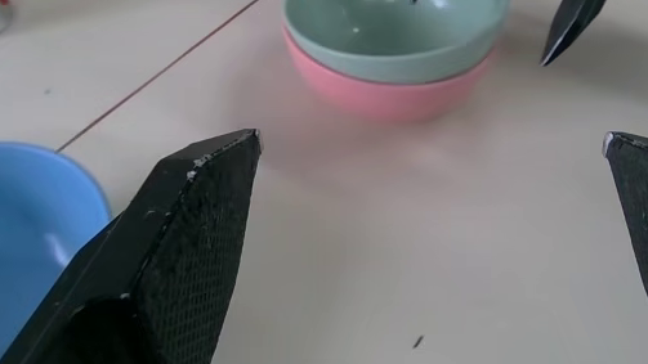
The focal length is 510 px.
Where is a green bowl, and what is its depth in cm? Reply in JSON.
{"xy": [353, 18], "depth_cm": 33.8}
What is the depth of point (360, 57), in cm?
25.5
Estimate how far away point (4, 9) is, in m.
0.347
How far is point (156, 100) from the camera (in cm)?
31.4
